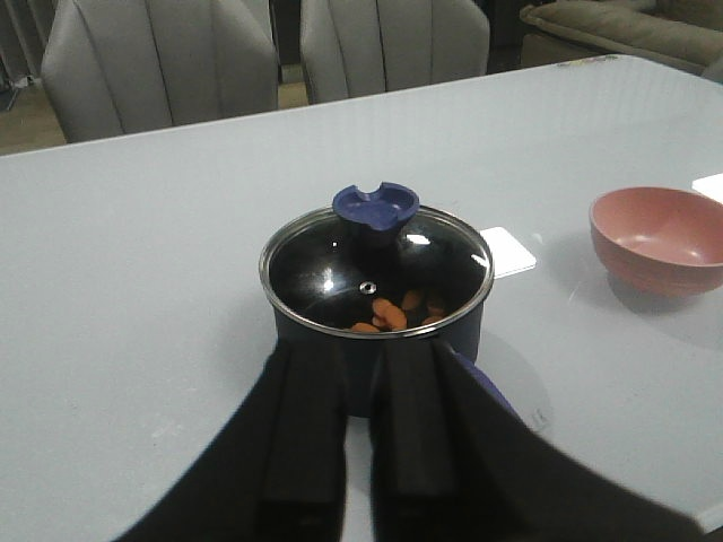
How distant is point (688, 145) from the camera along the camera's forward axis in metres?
0.765

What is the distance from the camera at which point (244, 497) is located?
0.069 meters

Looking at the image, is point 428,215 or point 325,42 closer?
point 428,215

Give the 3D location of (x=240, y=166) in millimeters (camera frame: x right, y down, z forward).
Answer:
(-168, -109, 762)

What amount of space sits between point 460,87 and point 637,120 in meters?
0.304

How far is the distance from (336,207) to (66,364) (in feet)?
0.880

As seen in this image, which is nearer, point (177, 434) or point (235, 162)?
point (177, 434)

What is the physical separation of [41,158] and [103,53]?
0.517 meters

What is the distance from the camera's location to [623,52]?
158.9cm

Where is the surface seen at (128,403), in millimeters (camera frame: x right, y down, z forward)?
(-177, 119, 422)

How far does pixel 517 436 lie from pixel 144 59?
137.2cm

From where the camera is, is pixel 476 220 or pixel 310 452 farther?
pixel 476 220

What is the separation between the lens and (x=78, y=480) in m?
0.370

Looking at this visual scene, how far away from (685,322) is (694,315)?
15 millimetres

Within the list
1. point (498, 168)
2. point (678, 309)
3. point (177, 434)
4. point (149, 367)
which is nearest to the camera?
point (177, 434)

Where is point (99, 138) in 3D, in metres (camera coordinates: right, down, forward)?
(-0.575, -0.235, 1.222)

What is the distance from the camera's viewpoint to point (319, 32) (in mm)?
1271

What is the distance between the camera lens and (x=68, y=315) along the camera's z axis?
1.672 feet

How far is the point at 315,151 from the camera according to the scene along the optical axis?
79.5 centimetres

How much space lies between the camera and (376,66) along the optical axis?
141.8cm

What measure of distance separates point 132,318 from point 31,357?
3.26 inches

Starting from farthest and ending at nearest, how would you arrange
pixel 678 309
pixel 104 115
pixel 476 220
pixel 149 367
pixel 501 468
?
pixel 104 115
pixel 476 220
pixel 678 309
pixel 149 367
pixel 501 468

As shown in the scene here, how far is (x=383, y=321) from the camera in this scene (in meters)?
0.468
